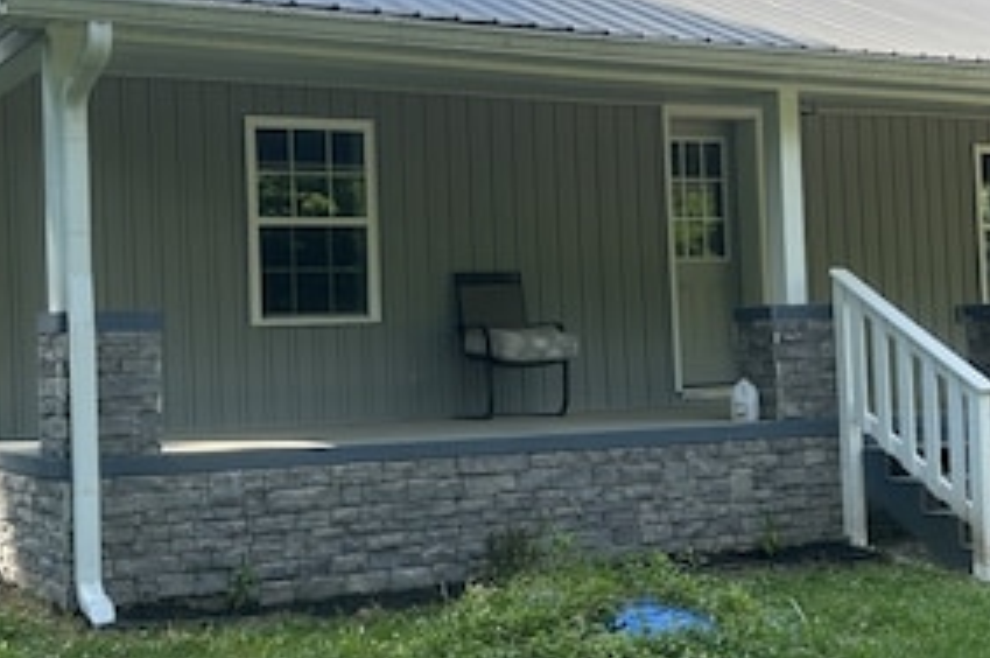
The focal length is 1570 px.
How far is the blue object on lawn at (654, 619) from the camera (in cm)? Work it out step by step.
Endpoints: (610, 622), (710, 622)
Physical span ≈ 35.8 cm
Span in the image = 710 - 610 = 100 px
Depth = focal length · physical span / span in the image = 1570 · 35.8 / 100 = 562.1 cm
